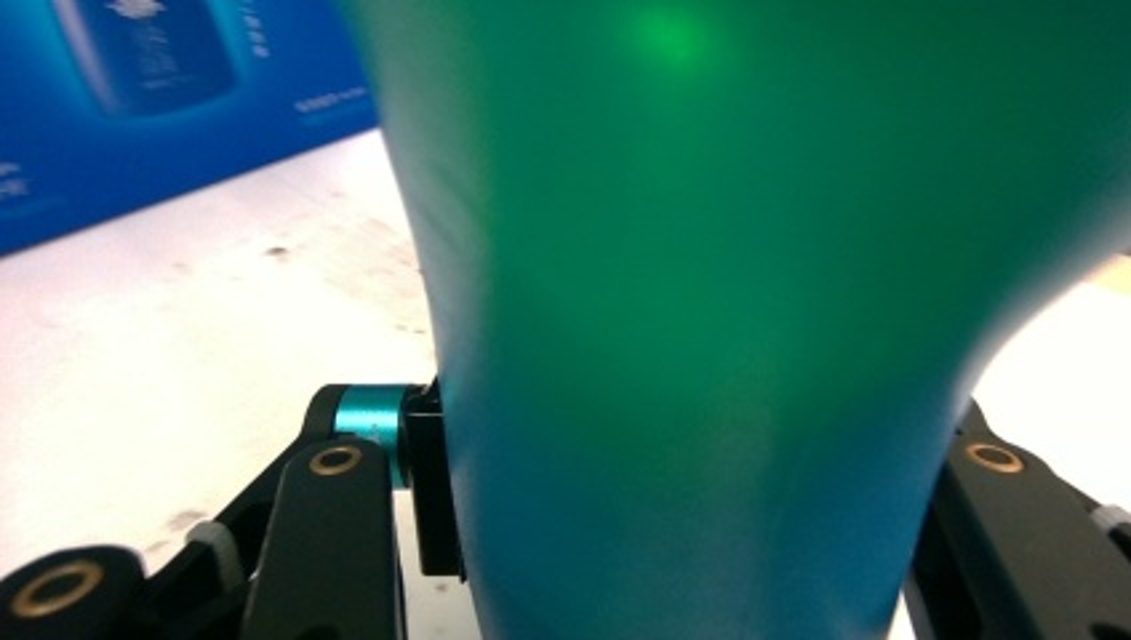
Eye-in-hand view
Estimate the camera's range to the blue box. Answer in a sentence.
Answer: I'd say 10.9 inches.
